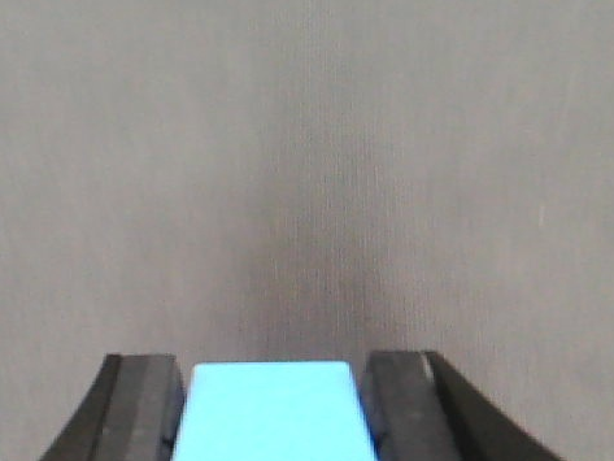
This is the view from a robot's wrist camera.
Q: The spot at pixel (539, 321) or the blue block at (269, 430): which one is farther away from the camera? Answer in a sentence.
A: As for the spot at pixel (539, 321) and the blue block at (269, 430), the farther away is the spot at pixel (539, 321).
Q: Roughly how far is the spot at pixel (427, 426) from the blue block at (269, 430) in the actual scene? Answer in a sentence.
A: A straight line from the spot at pixel (427, 426) to the blue block at (269, 430) would be 2 centimeters long.
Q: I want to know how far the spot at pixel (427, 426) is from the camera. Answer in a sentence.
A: The spot at pixel (427, 426) is at a depth of 9 centimeters.
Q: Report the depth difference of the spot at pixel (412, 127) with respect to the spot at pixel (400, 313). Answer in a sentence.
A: The additional distance from the camera to the spot at pixel (412, 127), beyond the spot at pixel (400, 313), is 5 centimeters.
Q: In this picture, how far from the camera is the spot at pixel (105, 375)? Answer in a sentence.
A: The spot at pixel (105, 375) appears at a camera distance of 10 centimeters.
